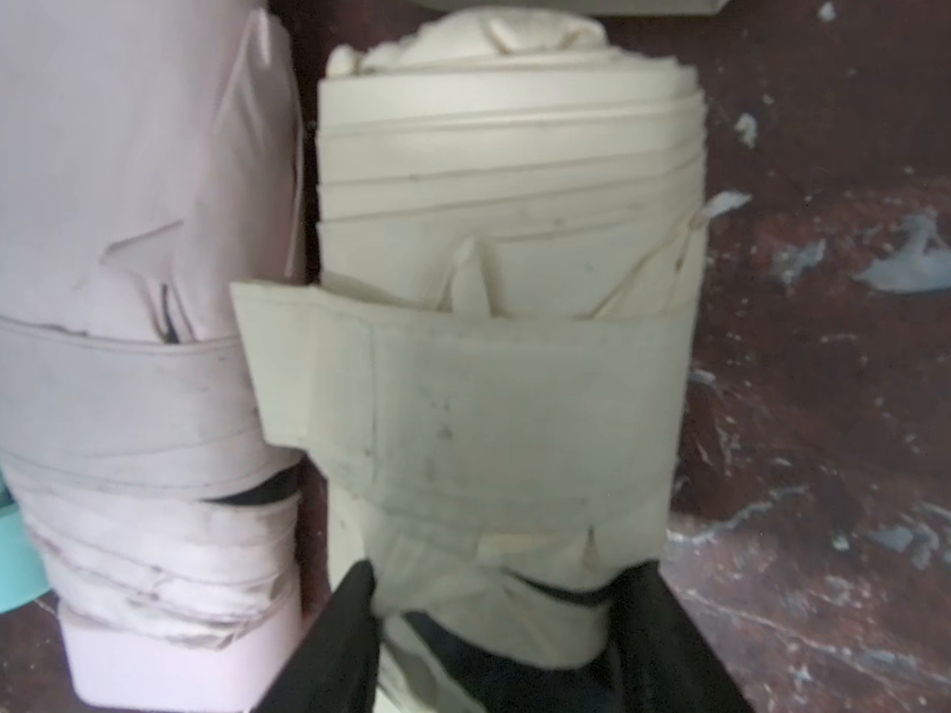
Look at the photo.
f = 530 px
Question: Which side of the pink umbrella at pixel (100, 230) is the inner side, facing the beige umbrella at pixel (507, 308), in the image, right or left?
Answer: Right.

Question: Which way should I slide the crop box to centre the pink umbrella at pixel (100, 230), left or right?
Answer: Left.

